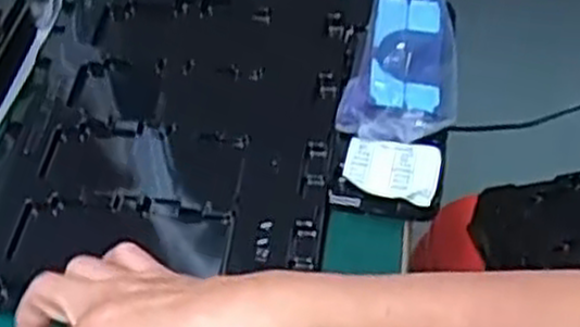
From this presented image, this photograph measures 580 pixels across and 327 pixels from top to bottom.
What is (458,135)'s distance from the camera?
3.336ft

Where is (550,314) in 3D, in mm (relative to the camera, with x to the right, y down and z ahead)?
(129, 75, 433)

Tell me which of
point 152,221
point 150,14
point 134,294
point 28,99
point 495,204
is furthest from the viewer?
point 495,204

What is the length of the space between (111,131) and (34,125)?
0.051 m

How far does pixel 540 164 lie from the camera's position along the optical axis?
1.063 metres

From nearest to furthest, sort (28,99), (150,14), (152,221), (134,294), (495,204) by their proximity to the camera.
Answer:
(134,294), (152,221), (28,99), (150,14), (495,204)

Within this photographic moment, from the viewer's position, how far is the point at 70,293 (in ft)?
1.444

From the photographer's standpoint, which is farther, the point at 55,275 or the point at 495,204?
the point at 495,204

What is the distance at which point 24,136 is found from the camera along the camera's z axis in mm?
570

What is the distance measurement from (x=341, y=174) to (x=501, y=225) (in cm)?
34.7

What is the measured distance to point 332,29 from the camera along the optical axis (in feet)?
2.086

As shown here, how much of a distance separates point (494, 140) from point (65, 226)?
62.1 centimetres

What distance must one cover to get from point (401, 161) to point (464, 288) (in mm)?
137

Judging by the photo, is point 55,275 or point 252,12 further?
point 252,12

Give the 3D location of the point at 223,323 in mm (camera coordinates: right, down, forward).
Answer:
(-31, 74, 403)

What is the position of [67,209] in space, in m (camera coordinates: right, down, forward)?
(-0.139, 0.028, 0.540)

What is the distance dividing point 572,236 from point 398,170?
339mm

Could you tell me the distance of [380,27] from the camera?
2.018 ft

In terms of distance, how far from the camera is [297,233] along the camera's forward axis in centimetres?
51.9

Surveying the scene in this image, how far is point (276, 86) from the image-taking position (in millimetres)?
617

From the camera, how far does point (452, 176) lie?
107.8cm

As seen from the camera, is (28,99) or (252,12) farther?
(252,12)

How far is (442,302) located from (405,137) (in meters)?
0.165
